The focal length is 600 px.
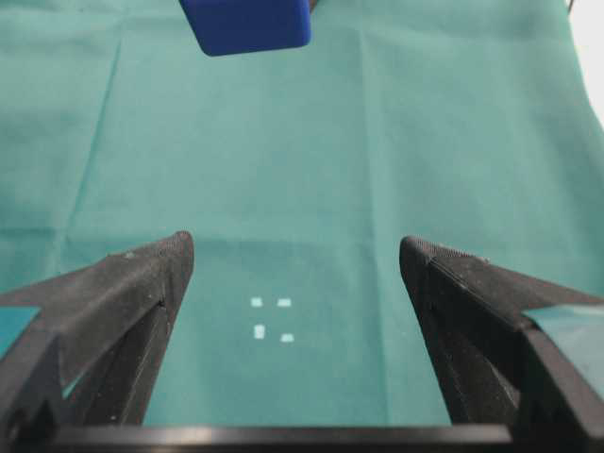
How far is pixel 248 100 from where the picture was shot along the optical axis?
0.563m

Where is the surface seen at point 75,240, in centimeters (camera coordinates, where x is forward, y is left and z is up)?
(46.8, 16.9, -1.3)

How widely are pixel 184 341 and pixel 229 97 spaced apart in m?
0.245

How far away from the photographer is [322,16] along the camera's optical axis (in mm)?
637

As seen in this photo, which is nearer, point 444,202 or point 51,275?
point 51,275

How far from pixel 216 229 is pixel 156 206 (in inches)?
2.16

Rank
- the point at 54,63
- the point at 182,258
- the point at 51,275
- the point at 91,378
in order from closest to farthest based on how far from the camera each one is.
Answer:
the point at 91,378 < the point at 182,258 < the point at 51,275 < the point at 54,63

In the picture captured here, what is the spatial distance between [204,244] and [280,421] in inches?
5.89

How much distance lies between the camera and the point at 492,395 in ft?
0.415

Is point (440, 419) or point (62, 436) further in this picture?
point (440, 419)

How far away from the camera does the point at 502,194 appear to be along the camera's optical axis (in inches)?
20.41

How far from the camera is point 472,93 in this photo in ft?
1.924

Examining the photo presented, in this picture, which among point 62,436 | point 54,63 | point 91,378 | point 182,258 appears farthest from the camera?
point 54,63

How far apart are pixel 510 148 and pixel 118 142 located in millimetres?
353

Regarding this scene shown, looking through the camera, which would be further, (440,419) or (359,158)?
(359,158)

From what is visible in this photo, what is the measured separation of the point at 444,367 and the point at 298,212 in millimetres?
363

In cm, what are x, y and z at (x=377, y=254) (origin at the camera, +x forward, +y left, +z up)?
(47.6, -6.7, -2.5)

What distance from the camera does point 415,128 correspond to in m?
0.556

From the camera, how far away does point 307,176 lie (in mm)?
516

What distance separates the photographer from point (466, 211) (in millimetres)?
505

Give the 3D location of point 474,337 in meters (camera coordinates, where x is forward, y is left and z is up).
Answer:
(0.117, -0.036, -0.022)

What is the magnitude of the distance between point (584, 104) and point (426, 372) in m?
0.338

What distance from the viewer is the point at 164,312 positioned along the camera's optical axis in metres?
0.143
